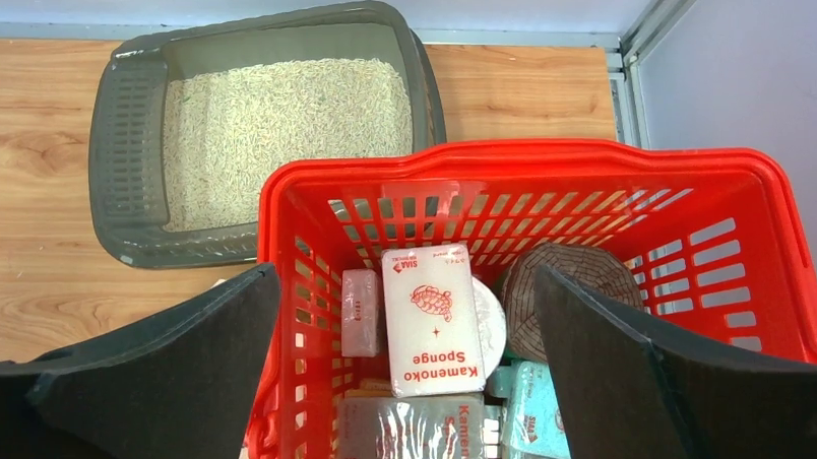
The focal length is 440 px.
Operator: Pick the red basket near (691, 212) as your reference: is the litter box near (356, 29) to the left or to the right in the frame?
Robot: left
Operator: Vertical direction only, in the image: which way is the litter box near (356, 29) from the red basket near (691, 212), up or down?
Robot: up
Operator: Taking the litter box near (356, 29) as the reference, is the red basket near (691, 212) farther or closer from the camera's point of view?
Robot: closer
